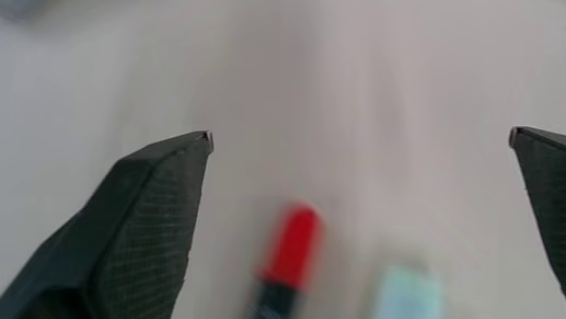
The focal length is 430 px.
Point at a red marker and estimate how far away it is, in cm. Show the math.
Pixel: (280, 299)
Edges: (260, 284), (297, 296)
Size in the image = √((297 - 260)² + (296 - 284)²) = 39 px
Physical size ≈ 1.5 cm
Distance = focal length · physical size / size in the image = 430 · 1.5 / 39 = 16.5 cm
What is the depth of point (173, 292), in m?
0.08
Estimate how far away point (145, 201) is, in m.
0.07
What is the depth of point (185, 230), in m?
0.09
